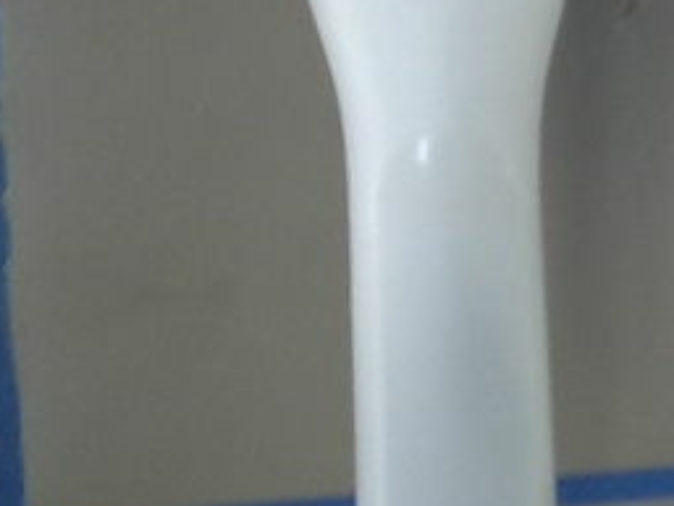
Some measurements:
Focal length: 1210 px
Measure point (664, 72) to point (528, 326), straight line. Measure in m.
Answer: roughly 0.180 meters
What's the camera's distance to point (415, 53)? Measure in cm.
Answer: Looks like 13.5 centimeters.
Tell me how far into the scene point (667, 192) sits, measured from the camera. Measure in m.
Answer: I'd say 0.310 meters.
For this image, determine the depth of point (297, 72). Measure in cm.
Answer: It's about 28.4 centimeters away.
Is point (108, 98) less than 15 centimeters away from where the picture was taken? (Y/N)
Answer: N
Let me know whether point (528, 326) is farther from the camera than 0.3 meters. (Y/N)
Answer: N
